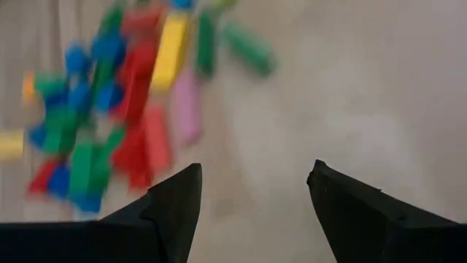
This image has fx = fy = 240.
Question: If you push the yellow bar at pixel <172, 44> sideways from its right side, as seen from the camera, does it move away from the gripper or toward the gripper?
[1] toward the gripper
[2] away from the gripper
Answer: [2] away from the gripper

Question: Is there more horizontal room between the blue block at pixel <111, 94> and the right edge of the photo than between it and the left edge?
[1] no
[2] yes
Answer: [2] yes

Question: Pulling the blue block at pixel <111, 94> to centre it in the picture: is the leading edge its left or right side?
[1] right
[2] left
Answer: [1] right

